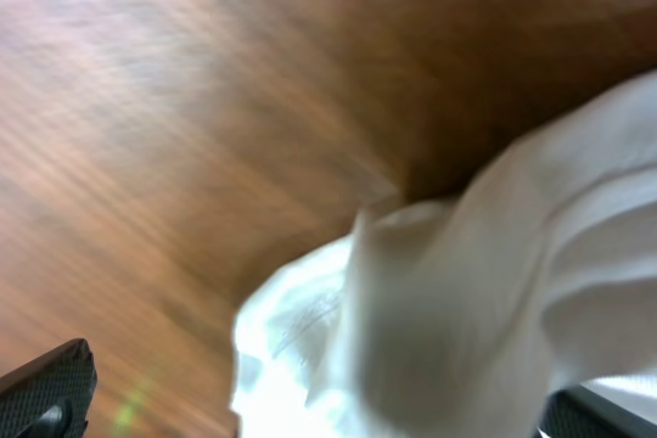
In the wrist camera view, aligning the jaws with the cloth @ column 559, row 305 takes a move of 5 centimetres to the right and 2 centimetres up.
